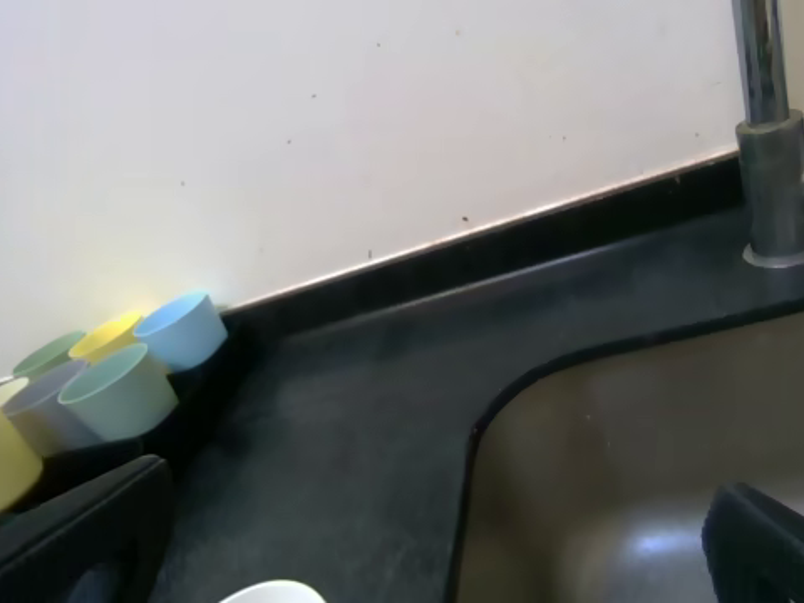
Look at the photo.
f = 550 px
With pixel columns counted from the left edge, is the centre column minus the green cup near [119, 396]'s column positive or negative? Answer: Positive
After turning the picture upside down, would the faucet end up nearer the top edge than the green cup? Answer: No
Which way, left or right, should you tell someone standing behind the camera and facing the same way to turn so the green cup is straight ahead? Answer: Left
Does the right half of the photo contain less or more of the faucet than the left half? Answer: More
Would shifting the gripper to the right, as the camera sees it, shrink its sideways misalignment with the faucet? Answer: Yes
